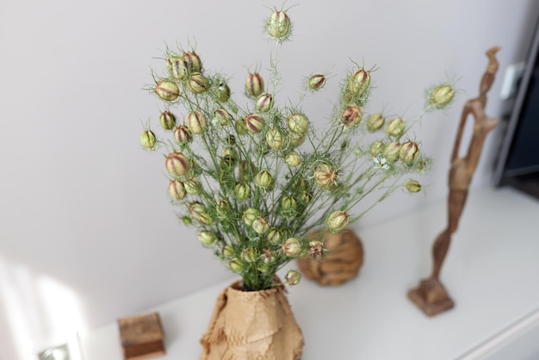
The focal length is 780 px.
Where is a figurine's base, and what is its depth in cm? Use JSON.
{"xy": [430, 297], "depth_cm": 108.4}
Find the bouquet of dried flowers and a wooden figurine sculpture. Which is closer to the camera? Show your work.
Bouquet of dried flowers: pixel (277, 159), depth ≈ 86.4 cm
Wooden figurine sculpture: pixel (457, 191), depth ≈ 105.5 cm
Depths: 86.4 < 105.5
Closer: bouquet of dried flowers
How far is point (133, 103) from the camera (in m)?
0.960
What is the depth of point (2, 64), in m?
0.883
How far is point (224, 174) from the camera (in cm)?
84.8
